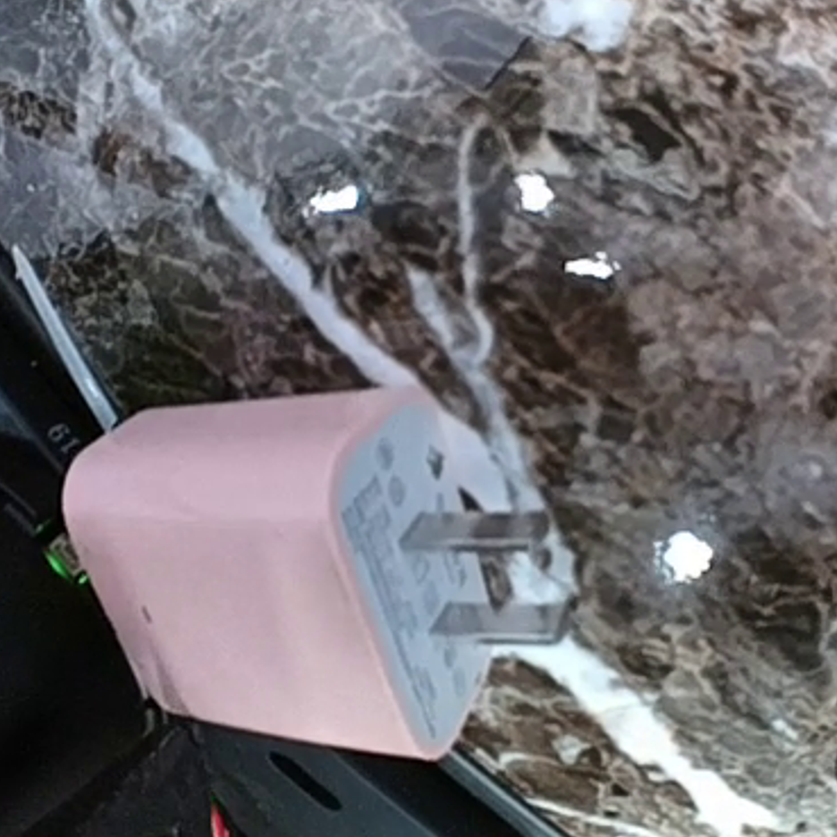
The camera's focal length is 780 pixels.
| TCP centering move for the small cube adapter @ (277,552) (cm) | left: 2.6; up: 4.0 |
